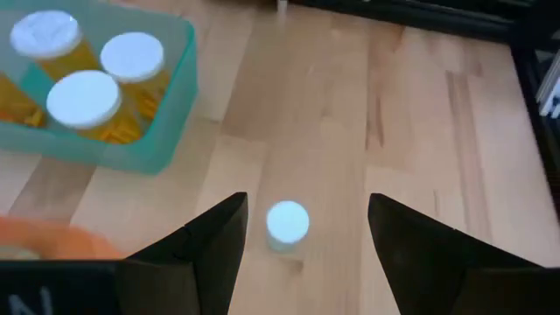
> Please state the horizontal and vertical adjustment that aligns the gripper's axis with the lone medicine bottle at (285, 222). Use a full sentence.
Lining up the fingers on the lone medicine bottle at (285, 222) means moving them 0.008 m to the left and 0.042 m down.
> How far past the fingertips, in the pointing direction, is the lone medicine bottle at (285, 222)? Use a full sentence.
Only counting the approach direction, the lone medicine bottle at (285, 222) is forward of the fingertip plane by 0.056 m.
